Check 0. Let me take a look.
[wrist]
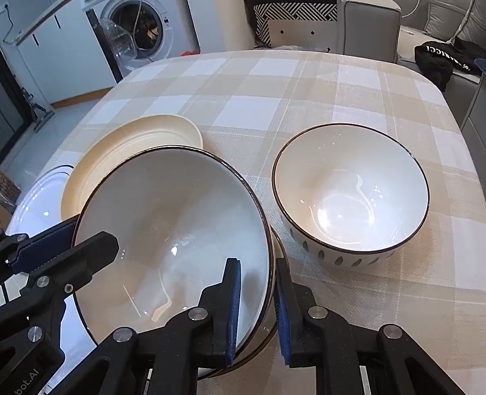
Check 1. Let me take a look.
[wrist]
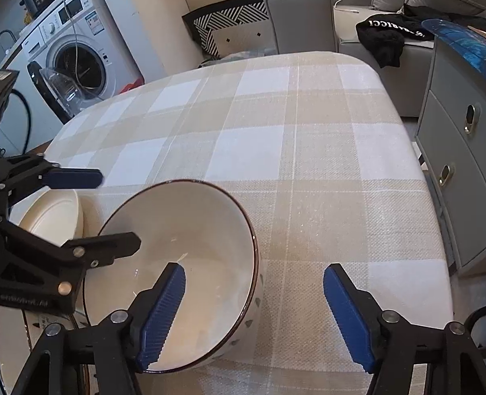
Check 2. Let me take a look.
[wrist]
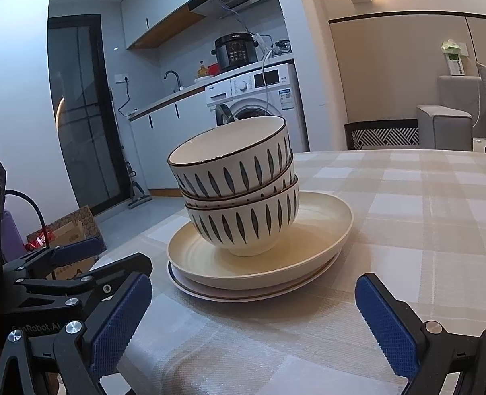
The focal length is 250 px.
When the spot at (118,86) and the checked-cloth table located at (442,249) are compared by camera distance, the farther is the spot at (118,86).
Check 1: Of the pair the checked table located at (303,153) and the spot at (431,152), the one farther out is the spot at (431,152).
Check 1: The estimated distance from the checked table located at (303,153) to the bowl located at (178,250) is 140 mm.
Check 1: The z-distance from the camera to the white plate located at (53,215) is 273 mm.
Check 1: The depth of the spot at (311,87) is 288 mm.
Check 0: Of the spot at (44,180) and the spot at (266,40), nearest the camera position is the spot at (44,180).
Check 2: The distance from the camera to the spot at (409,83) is 1233 mm.
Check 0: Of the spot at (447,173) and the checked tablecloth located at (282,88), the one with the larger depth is the checked tablecloth located at (282,88).
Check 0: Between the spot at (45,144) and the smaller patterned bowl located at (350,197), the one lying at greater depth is the spot at (45,144).
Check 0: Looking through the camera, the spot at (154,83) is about 445 mm away.
